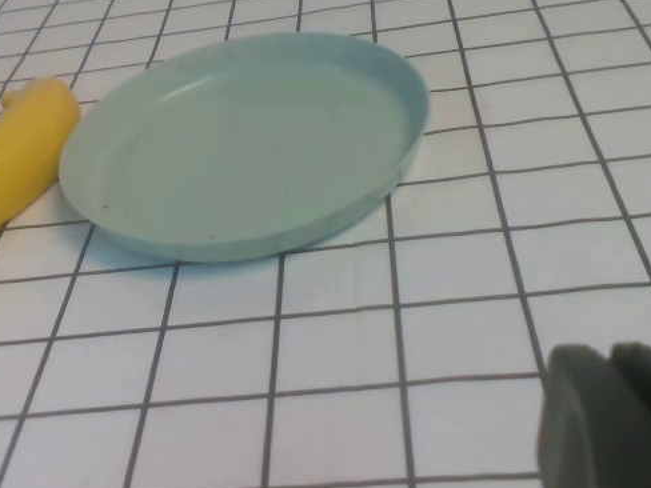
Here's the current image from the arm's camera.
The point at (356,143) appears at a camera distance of 16.6 inches.
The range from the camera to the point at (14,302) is 14.7 inches.
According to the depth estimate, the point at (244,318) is 13.4 inches from the camera.
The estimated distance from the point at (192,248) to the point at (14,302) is 3.6 inches.
